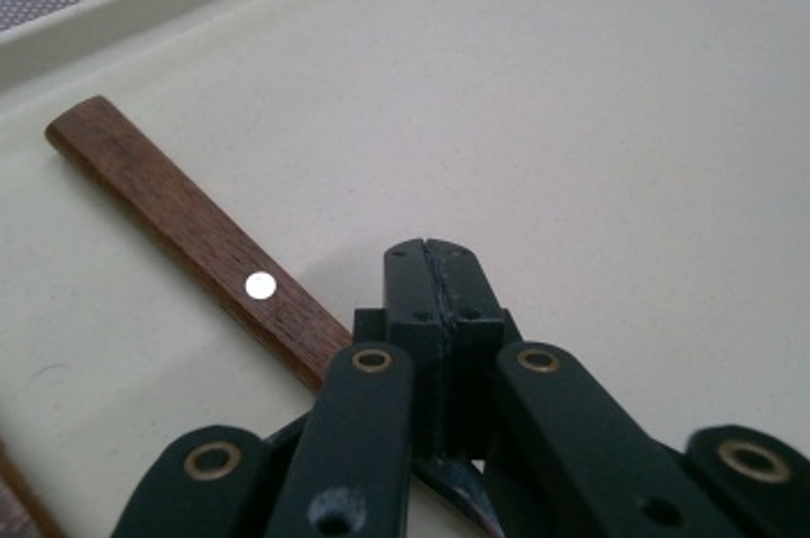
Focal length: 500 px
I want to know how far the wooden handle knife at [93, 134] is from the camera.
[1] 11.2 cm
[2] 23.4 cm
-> 1
